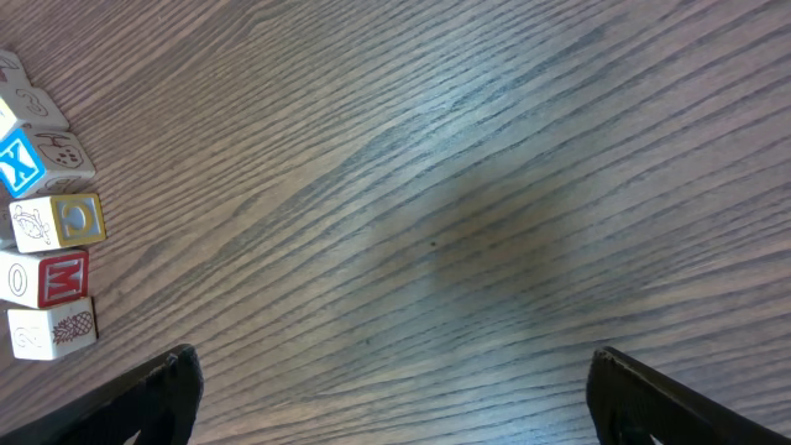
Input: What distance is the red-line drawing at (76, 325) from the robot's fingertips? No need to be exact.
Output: about 0.25 m
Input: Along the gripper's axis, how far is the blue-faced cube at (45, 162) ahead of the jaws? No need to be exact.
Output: about 0.14 m
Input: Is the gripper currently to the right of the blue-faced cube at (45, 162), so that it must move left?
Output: yes
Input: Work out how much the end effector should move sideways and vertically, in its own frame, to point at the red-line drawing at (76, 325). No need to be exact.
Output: 0.20 m to the left / 0.09 m down
